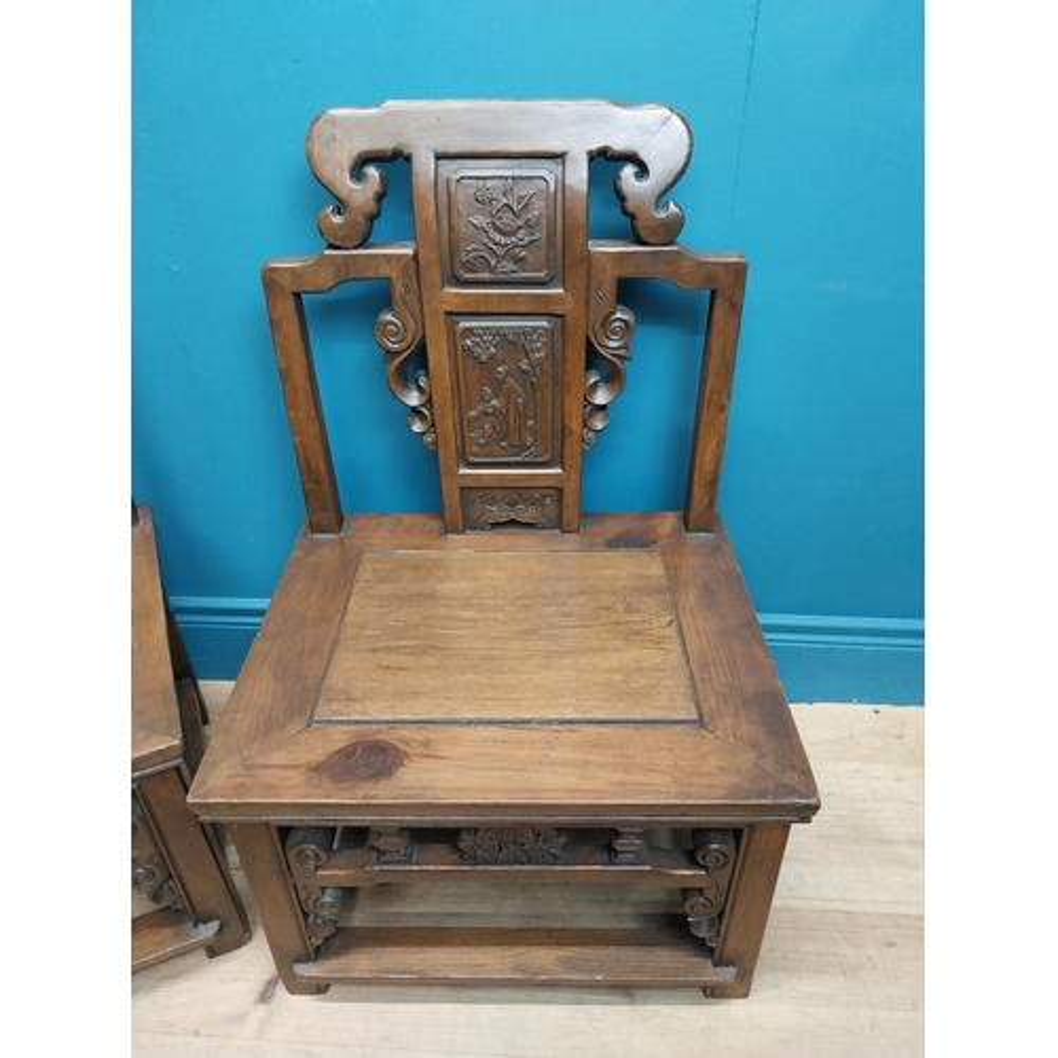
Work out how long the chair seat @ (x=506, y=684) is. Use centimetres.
52.1
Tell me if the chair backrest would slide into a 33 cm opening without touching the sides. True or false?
false
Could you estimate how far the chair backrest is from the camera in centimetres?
107.3
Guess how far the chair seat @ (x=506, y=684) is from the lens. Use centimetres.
103.9
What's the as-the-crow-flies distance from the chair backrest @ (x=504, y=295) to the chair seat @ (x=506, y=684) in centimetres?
38.4
